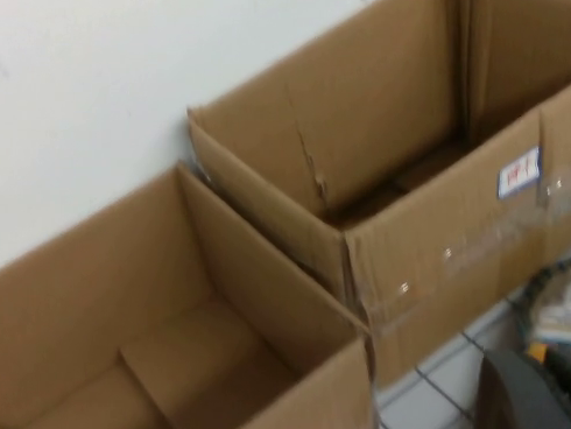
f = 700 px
Distance of the spot at pixel (12, 400) from the lens?
1. 51 cm
2. 98 cm

1

camera to the spot at pixel (513, 272) distance pls
1. 54 cm
2. 31 cm

1

Of the two, the spot at pixel (134, 330) and the spot at pixel (233, 216), which one is farther back?
1. the spot at pixel (233, 216)
2. the spot at pixel (134, 330)

2

What distance is there between the spot at pixel (134, 330) and the spot at pixel (233, 216)?
1. 34 cm
2. 4 cm
3. 16 cm
4. 8 cm

3

How far would I have to move to get from the spot at pixel (225, 79) to the spot at pixel (513, 272) in a straight line?
1. 26 cm
2. 4 cm
3. 14 cm
4. 7 cm

1

